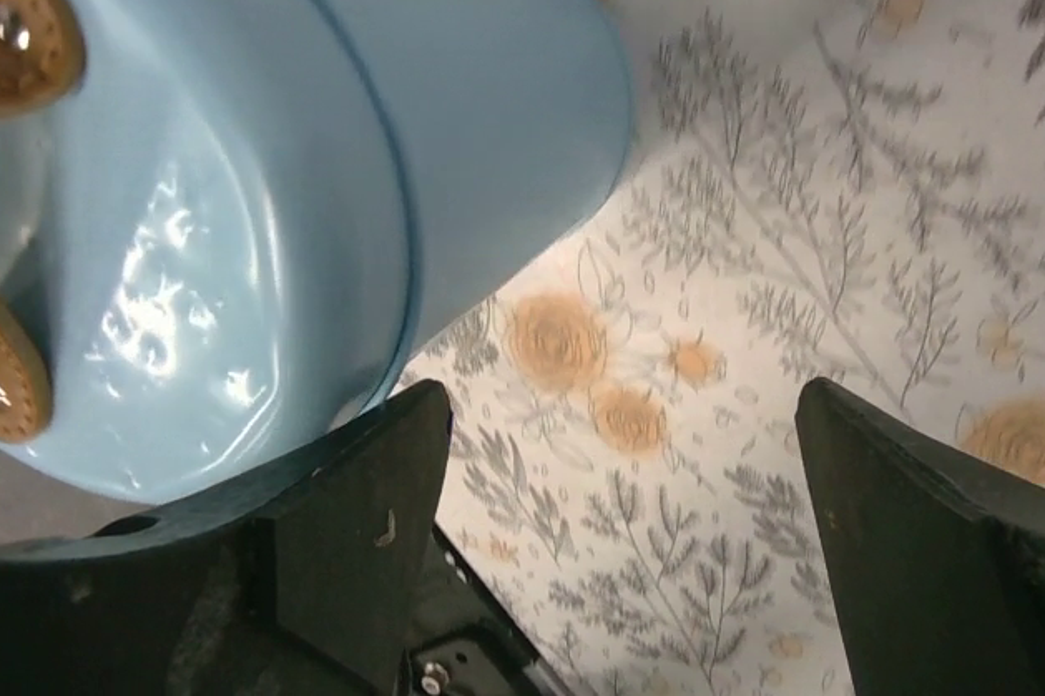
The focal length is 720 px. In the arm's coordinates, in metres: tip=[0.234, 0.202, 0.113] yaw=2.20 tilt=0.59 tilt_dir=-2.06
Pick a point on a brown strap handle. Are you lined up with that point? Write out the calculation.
Brown strap handle: at (0, 52)
Spot straight below the gripper: (714, 254)
Error right in the image ≈ -0.062 m
Error up in the image ≈ 0.068 m
Image right, in the arm's axes = (cos(yaw), sin(yaw)) = (cos(2.20), sin(2.20)) = (-0.589, 0.808)
Image up, in the arm's axes = (-sin(yaw), cos(yaw)) = (-0.808, -0.589)
Move = error right × image right + error up × image up = -0.062 × (-0.589, 0.808) + 0.068 × (-0.808, -0.589) = (-0.018, -0.090) m
Target = tip + move = (0.234, 0.202) + (-0.018, -0.090) = (0.216, 0.112) m
Length of the move = √((-0.018)² + (-0.090)²) = 0.092 m
Lined up (within 0.02 m)? 0.092 ≥ 0.02, so no
